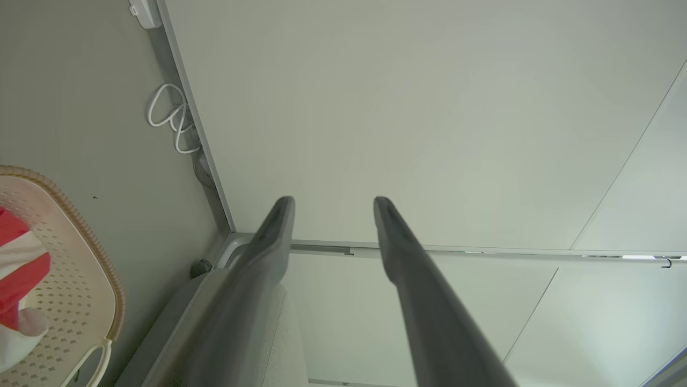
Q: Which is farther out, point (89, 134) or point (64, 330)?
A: Point (89, 134).
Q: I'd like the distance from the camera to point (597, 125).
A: Approximately 641 mm.
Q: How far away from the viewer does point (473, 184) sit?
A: Approximately 767 mm.
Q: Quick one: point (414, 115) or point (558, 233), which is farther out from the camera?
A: Point (558, 233).
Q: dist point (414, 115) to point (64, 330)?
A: Approximately 777 mm.
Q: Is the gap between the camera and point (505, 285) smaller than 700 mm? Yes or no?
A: No.
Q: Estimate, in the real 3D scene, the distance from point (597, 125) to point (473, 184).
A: Approximately 328 mm.
